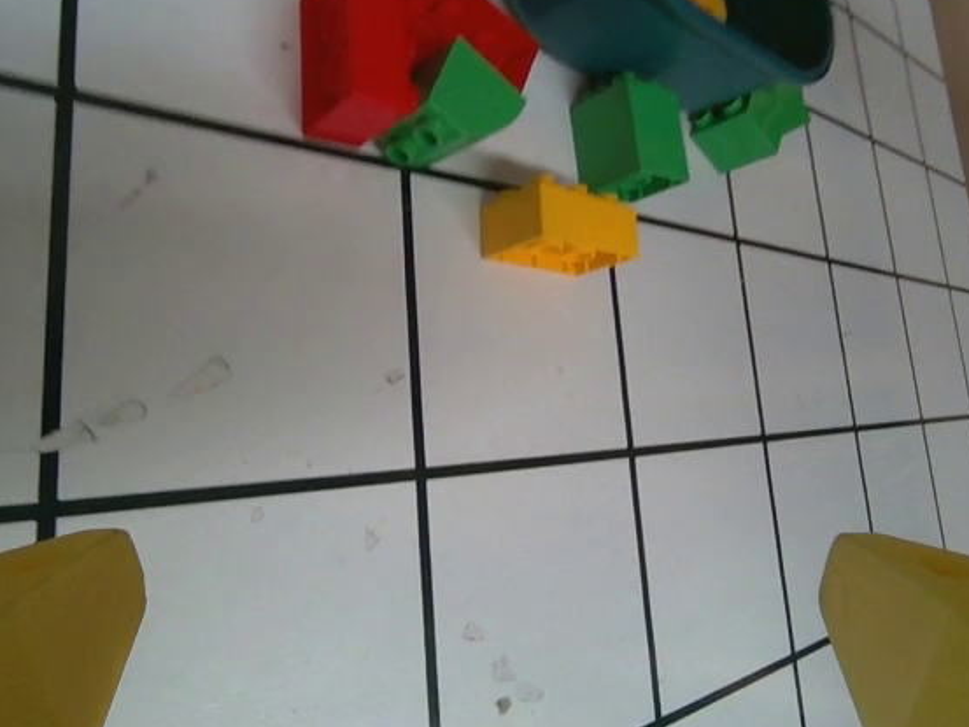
- If the yellow brick at x=551, y=226 were moved slightly leftward in the frame, would it get farther from the small green lego at x=738, y=134 in the image?
- yes
- To find the green brick at x=628, y=142 in the image after spotting the red lego at x=356, y=46, should I look right or left?
- right
- Turn this photo 90° to the right: does the yellow brick at x=551, y=226 end up below or above the small green lego at x=738, y=134?
- above
- If a tool sits on the right side of the green brick at x=628, y=142 in the camera's view and pushes it sideways, will the green brick at x=628, y=142 move away from the gripper?
- no
